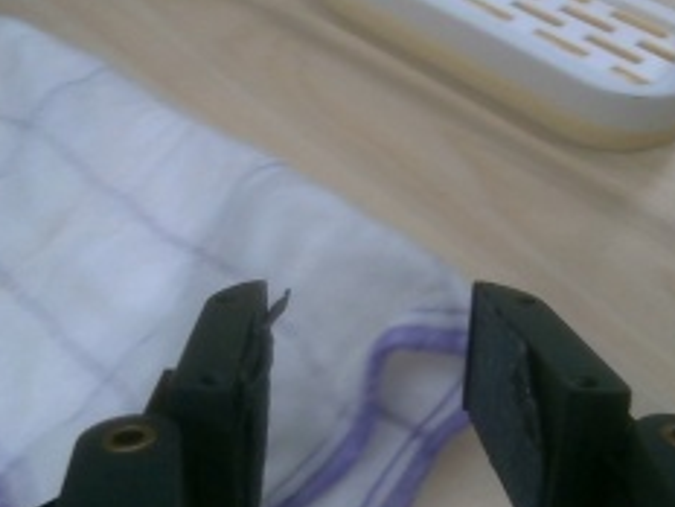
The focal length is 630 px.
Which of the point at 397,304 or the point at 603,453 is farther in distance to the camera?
the point at 397,304

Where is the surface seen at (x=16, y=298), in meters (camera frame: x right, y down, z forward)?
(-0.101, 0.014, 0.193)

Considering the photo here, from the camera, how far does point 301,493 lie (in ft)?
0.511

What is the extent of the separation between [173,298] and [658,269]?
0.488ft

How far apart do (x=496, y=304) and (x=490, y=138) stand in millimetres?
147

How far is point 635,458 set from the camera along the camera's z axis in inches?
2.65

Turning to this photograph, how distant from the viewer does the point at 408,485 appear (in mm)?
158

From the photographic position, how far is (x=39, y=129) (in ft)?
0.727

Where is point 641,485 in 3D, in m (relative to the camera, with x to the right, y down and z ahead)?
(0.031, 0.024, 0.065)

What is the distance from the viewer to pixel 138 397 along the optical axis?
6.77 inches

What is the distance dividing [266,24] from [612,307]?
175mm

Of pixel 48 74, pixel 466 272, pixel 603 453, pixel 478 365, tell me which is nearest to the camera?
pixel 603 453

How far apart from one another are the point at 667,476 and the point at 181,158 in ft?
0.620

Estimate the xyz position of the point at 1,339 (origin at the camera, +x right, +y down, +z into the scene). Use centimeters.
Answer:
(-10.2, 2.6, 18.6)

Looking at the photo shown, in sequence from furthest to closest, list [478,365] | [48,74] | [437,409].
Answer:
[48,74] → [437,409] → [478,365]

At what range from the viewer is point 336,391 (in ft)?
0.536

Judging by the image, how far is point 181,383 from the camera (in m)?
0.071

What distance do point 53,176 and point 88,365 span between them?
7.3cm

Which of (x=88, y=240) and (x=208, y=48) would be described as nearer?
(x=88, y=240)

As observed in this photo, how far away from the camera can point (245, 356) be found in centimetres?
7.9

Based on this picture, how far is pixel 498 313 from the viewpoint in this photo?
9.1 centimetres

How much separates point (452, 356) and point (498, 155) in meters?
0.084

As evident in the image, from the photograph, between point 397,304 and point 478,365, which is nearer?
point 478,365
